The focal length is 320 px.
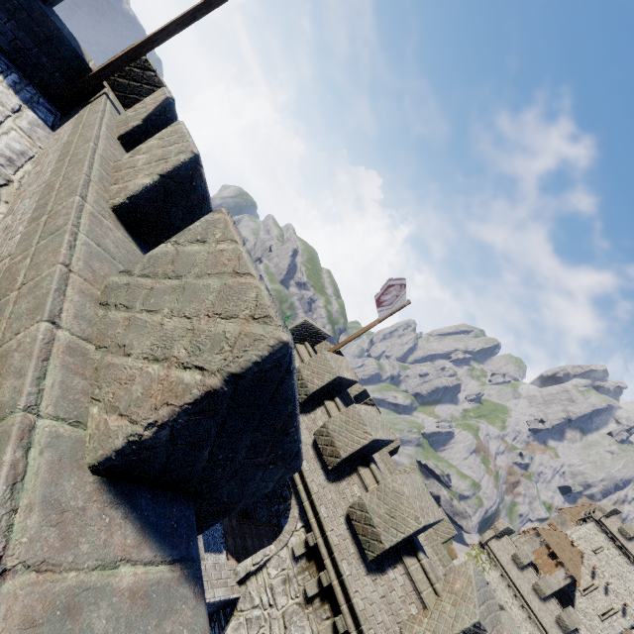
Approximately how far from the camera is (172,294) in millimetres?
1742

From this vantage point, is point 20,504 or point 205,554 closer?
point 20,504

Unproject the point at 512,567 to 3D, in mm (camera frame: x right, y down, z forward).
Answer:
(23607, 30182, 38250)

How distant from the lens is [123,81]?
6418 millimetres

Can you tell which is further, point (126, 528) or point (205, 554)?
point (205, 554)

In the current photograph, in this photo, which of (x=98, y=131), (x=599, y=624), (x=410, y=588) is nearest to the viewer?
(x=98, y=131)

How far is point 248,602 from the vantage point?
9508 mm

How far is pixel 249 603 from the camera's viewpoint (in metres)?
9.48

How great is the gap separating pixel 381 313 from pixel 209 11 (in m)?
10.6

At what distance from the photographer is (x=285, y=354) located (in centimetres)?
129

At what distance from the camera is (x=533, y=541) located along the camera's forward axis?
46.2 m

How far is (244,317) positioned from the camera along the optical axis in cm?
142

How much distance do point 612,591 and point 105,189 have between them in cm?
6873

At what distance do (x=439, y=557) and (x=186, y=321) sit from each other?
1968cm

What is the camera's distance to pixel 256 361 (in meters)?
1.28

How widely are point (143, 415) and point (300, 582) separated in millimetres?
10878

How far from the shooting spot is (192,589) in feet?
4.63

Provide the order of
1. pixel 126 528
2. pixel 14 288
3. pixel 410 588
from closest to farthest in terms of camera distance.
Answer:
pixel 126 528
pixel 14 288
pixel 410 588

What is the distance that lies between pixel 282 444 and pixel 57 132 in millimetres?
6465

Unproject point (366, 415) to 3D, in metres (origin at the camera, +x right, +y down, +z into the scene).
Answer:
(1.64, 3.29, 10.58)

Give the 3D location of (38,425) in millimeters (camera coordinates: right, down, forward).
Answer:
(-1070, 416, 1217)

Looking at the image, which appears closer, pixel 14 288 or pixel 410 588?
pixel 14 288

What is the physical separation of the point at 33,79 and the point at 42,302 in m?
6.92
